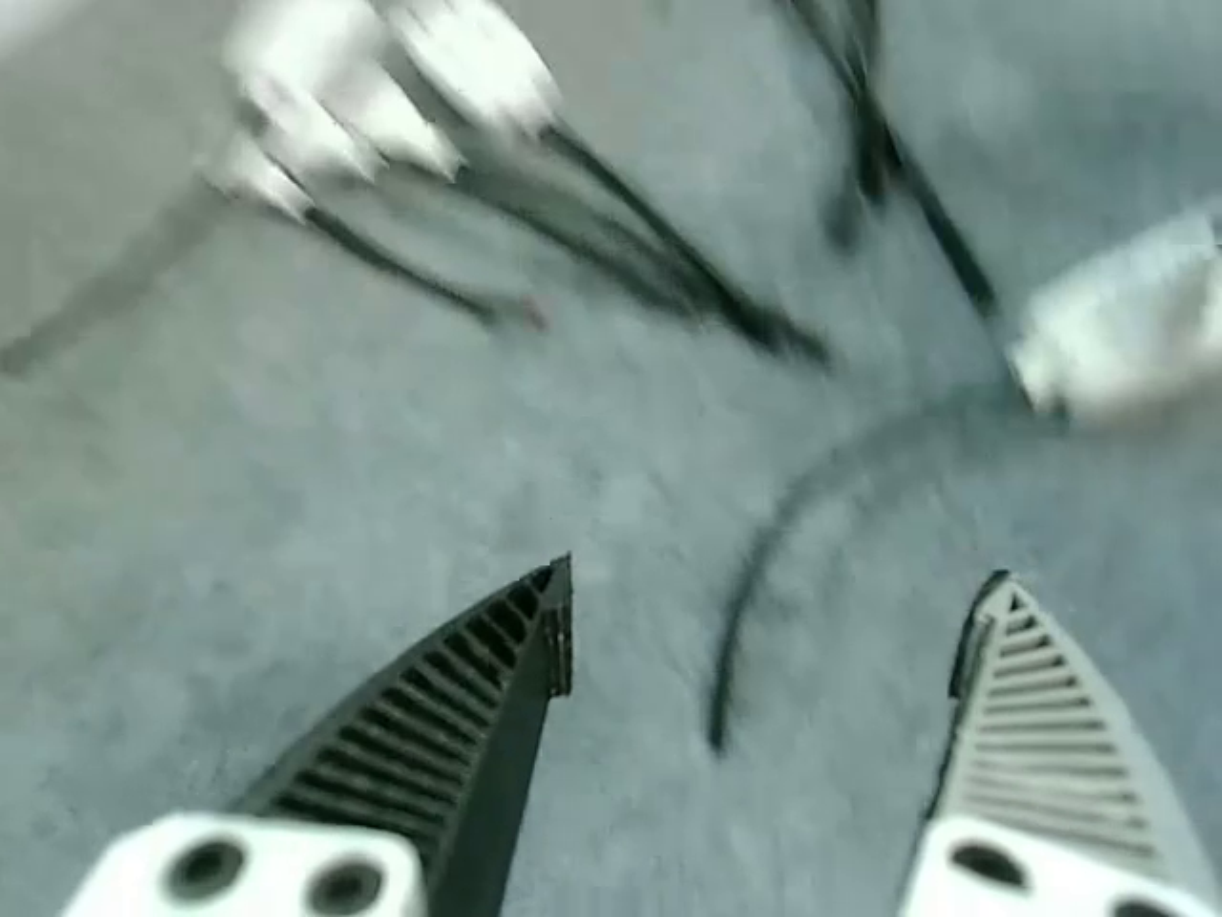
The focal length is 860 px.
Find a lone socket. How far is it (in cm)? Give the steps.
Position in the image: (1129, 337)
Endpoints: (1100, 252), (1172, 400)
Size in pixels = sqrt((1172 - 1100)**2 + (400 - 252)**2) = 165 px
True size ~ 3.9 cm
Depth = focal length * true size / size in pixels = 860 * 3.9 / 165 = 20.3 cm
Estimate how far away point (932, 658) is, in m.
0.200
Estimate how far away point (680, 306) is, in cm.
23.4
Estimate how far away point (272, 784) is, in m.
0.085
